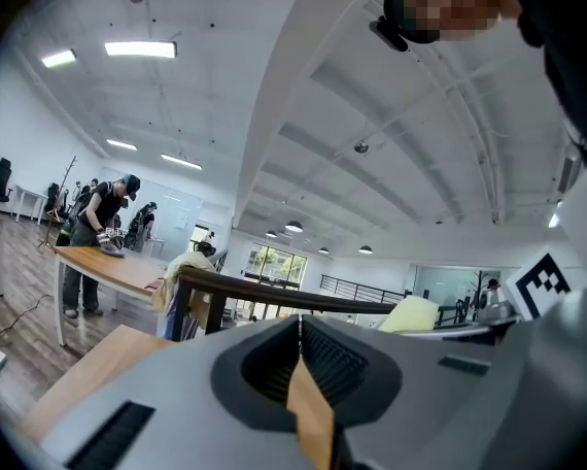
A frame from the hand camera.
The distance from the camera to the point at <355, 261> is 20.1ft.
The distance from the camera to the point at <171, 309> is 1.6ft.
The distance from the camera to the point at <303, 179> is 13.8ft.
